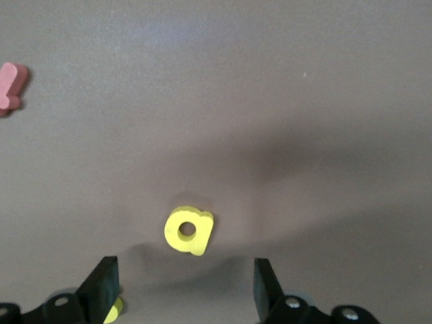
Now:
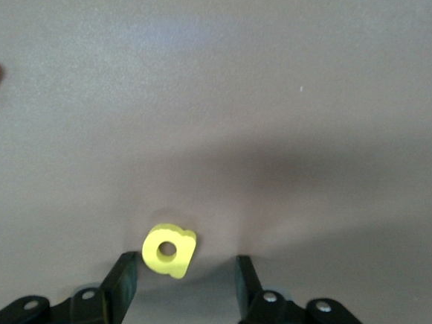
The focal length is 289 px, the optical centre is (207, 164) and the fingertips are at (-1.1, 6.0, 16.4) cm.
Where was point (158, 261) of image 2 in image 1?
[179, 240]
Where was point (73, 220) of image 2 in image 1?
[100, 207]
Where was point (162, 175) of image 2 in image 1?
[179, 161]
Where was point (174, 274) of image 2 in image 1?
[194, 252]
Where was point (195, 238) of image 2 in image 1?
[213, 218]
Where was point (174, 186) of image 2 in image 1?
[191, 171]
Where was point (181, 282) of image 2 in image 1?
[201, 260]
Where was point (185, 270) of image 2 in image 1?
[204, 247]
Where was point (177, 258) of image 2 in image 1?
[196, 237]
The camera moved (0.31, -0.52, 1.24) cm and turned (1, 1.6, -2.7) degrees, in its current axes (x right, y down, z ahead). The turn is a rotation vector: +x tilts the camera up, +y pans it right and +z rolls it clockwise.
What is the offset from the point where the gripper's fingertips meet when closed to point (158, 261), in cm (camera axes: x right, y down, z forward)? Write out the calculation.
Same point in image 1: (179, 240)
Lens distortion: small
Corrected for the turn = (179, 240) rotated by (-1, -1.6, 2.7) degrees = (167, 244)
Parallax in y = 244 - 261 = -17 px
Pixels from centre = 244 - 164 = 80 px
Depth = (focal length · move down - pixels from centre · move ahead) / parallax = (289 · (-0.52) - 80 · 1.24) / (-17) = (-150.28 - 99.2) / (-17) = -249.48 / (-17) = 14.7 cm
Right of the camera = (x - centre x) · depth / focal length = (158 - 207) · 14.7 / 289 = -2.5 cm
Down from the camera = (y - centre y) · depth / focal length = (261 - 164) · 14.7 / 289 = 4.9 cm
Offset = (right, down, depth) - fingertips = (-2.5, 4.9, 14.7) - (-1.1, 6.0, 16.4) = (-1.4, -1.1, -1.7) cm
If I closed now, would that point be between the fingertips? maybe
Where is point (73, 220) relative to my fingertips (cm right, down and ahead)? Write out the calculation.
Same point in image 1: (100, 207)
Lens distortion: small
Corrected for the turn = (100, 207) rotated by (-1, -1.6, 2.7) degrees = (88, 207)
Parallax in x = 88 - 73 = 15 px
Pixels from centre = 88 - 207 = -119 px
Depth = (focal length · move right - pixels from centre · move ahead) / parallax = (289 · 0.31 - (-119) · 1.24) / 15 = (89.59 - (-147.56)) / 15 = 237.15 / 15 = 15.8 cm
Right of the camera = (x - centre x) · depth / focal length = (73 - 207) · 15.8 / 289 = -7.3 cm
Down from the camera = (y - centre y) · depth / focal length = (220 - 164) · 15.8 / 289 = 3.1 cm
Offset = (right, down, depth) - fingertips = (-7.3, 3.1, 15.8) - (-1.1, 6.0, 16.4) = (-6.2, -2.9, -0.6) cm
If I closed now, would that point be between the fingertips? no
